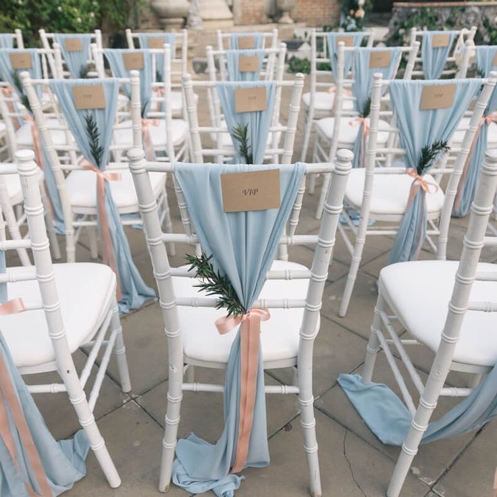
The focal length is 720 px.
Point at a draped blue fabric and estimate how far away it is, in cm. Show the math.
Location: (246, 276)
Endpoints: (219, 495), (243, 165)
Size in pixels = √((243 − 219)² + (495 − 165)²) = 331 px
True size ≈ 76.3 cm
Distance = focal length × true size ÷ size in pixels = 720 × 76.3 ÷ 331 = 166.0 cm
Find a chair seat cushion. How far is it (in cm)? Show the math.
Location: (270, 329)
Endpoints: (182, 331), (302, 312)
Size in pixels = √((302 − 182)² + (331 − 312)²) = 121 px
True size ≈ 31.7 cm
Distance = focal length × true size ÷ size in pixels = 720 × 31.7 ÷ 121 = 188.6 cm
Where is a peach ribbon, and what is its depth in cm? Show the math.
Location: (245, 374)
Endpoints: (241, 470), (250, 309)
Size in pixels = √((250 − 241)² + (470 − 309)²) = 161 px
True size ≈ 40.3 cm
Distance = focal length × true size ÷ size in pixels = 720 × 40.3 ÷ 161 = 180.2 cm
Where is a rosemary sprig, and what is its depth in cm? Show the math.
Location: (215, 284)
Endpoints: (187, 254), (240, 314)
Size in pixels = √((240 − 187)² + (314 − 254)²) = 80 px
True size ≈ 18.9 cm
Distance = focal length × true size ÷ size in pixels = 720 × 18.9 ÷ 80 = 170.1 cm
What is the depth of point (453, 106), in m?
2.36
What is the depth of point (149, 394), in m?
2.31
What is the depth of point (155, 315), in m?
2.70
